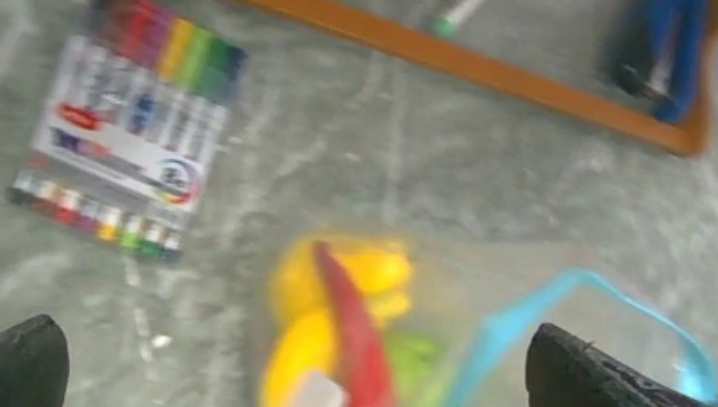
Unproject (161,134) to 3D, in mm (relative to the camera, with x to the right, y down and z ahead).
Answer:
(-112, -39, 435)

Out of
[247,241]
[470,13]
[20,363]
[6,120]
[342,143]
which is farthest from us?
[470,13]

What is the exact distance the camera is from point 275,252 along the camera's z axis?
0.47 metres

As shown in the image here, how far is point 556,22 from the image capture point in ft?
2.13

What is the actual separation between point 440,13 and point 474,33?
0.04m

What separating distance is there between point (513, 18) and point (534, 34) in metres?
0.02

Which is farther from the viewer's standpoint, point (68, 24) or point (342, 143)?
point (342, 143)

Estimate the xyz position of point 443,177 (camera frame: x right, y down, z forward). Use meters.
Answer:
(0.060, -0.018, 0.556)

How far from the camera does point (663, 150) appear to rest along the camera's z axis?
70.2 cm

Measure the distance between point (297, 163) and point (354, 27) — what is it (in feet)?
0.32

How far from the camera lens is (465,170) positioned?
22.40 inches

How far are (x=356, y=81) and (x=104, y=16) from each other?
0.17 meters

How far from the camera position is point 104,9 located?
42.7 centimetres

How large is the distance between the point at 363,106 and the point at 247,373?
19.7 cm

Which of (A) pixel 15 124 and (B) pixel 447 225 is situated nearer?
(A) pixel 15 124

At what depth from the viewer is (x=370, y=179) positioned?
0.52 meters

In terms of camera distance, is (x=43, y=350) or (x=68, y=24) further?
(x=68, y=24)

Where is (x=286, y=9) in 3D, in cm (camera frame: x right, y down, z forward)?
(-4.5, -12.0, 48.4)

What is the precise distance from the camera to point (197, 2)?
0.47 metres

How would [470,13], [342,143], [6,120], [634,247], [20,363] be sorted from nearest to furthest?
[20,363] < [6,120] < [342,143] < [470,13] < [634,247]

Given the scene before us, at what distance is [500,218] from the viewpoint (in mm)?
579

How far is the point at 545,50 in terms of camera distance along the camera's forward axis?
0.64 meters

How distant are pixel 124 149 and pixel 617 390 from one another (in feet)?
1.17
